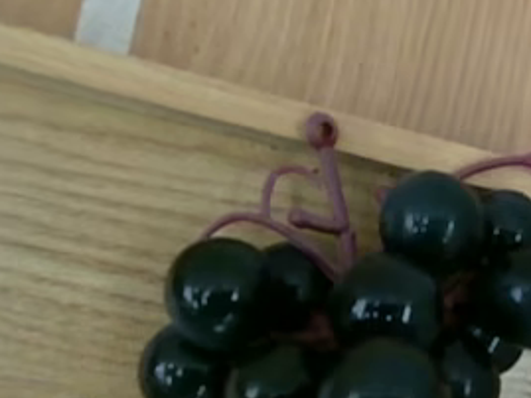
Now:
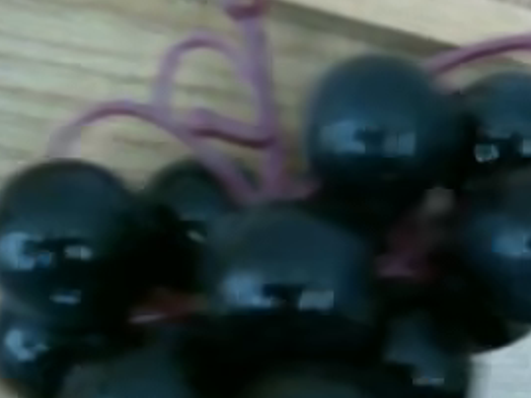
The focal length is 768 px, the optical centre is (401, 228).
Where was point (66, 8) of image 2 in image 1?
[181, 152]
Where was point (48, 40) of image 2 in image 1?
[168, 173]
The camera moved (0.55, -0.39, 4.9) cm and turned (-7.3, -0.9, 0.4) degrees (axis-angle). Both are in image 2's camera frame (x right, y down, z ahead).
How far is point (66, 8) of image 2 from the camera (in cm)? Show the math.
Same point in image 1: (181, 152)
Lens distortion: small
Without the rotation = (181, 152) rotated by (7.3, 0.9, -0.4) degrees = (189, 53)
Shift in x = 189 - 66 = 123 px
Pixels from centre = 189 - 401 = -212 px
Depth = (focal length × move right - pixels from centre × move ahead) / shift = (768 × 0.55 - (-212) × 4.9) / 123 = (422.4 - (-1038.8)) / 123 = 1461.2 / 123 = 11.9 cm
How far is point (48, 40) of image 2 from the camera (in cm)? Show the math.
Same point in image 1: (168, 173)
Lens distortion: small
Without the rotation = (168, 173) rotated by (7.3, 0.9, -0.4) degrees = (176, 75)
Shift in x = 176 - 48 = 128 px
Pixels from centre = 176 - 401 = -225 px
Depth = (focal length × move right - pixels from centre × move ahead) / shift = (768 × 0.55 - (-225) × 4.9) / 128 = (422.4 - (-1102.5)) / 128 = 1524.9 / 128 = 11.9 cm
